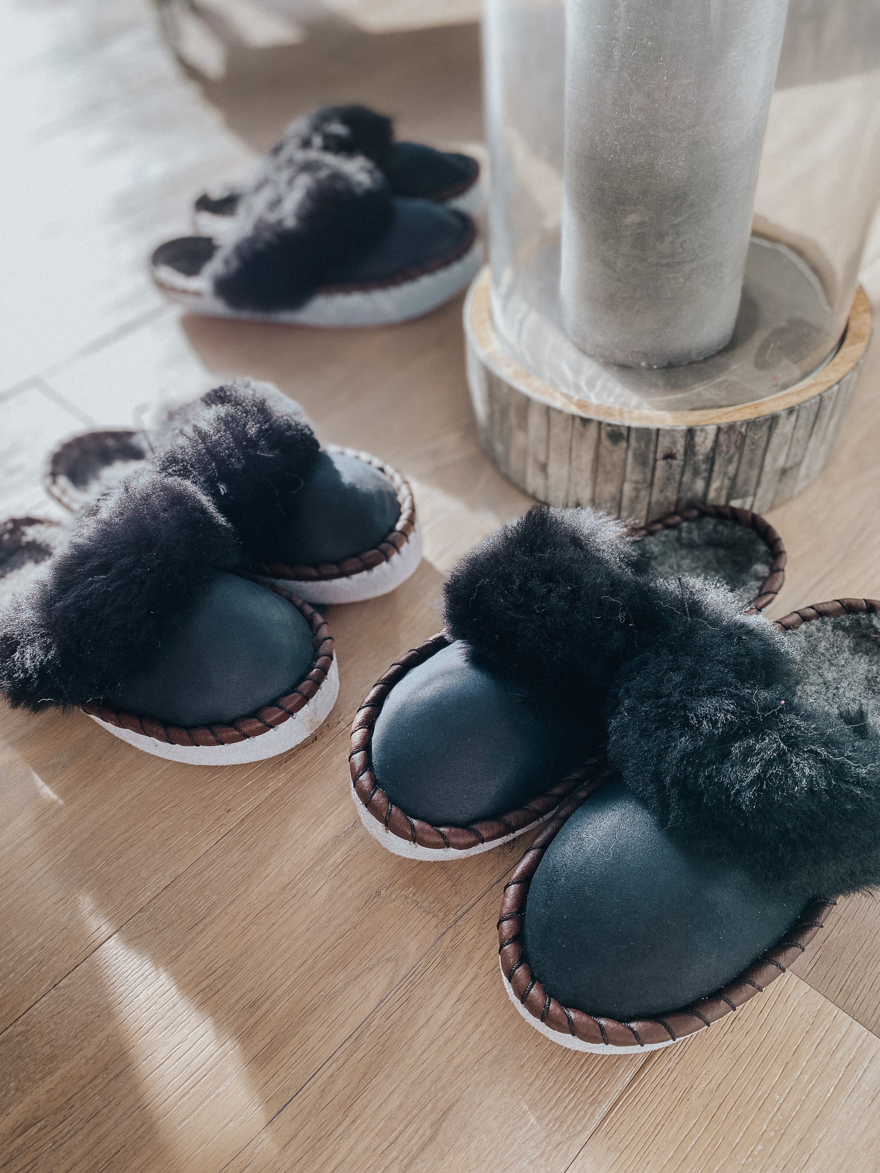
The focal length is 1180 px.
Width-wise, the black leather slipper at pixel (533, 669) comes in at 103 millimeters.
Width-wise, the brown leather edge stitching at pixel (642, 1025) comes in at 105 millimeters.
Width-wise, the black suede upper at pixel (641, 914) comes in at 100 millimeters.
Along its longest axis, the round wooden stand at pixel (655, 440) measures 196 millimeters.
